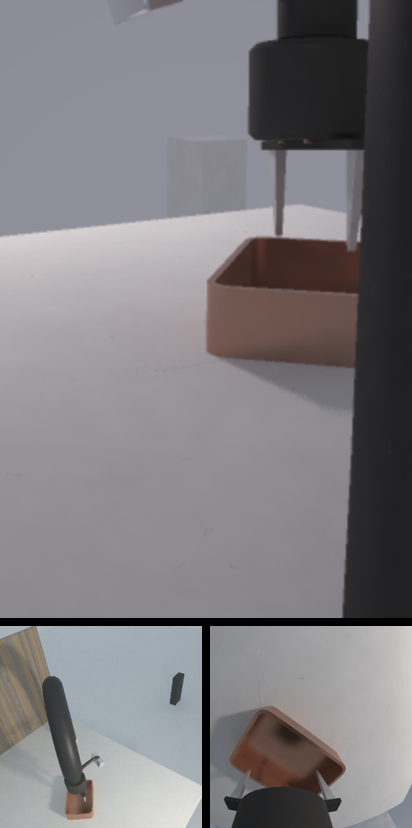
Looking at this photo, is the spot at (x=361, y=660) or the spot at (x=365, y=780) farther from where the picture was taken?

Of the spot at (x=361, y=660) and the spot at (x=365, y=780), the more distant from the viewpoint is the spot at (x=365, y=780).

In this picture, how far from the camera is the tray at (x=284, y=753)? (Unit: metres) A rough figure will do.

The distance between the camera and the tray at (x=284, y=753) comes out to 0.20 m.

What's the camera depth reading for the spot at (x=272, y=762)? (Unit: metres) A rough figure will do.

Looking through the camera, the spot at (x=272, y=762) is about 0.21 m away.

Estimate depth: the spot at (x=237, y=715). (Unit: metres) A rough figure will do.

The spot at (x=237, y=715) appears at a camera distance of 0.18 m.

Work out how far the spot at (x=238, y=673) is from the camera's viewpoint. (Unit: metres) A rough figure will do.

The z-distance from the camera to the spot at (x=238, y=673) is 0.16 m.

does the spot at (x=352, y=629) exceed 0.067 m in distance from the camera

yes

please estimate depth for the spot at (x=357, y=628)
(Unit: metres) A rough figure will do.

The scene depth at the spot at (x=357, y=628) is 0.16 m.

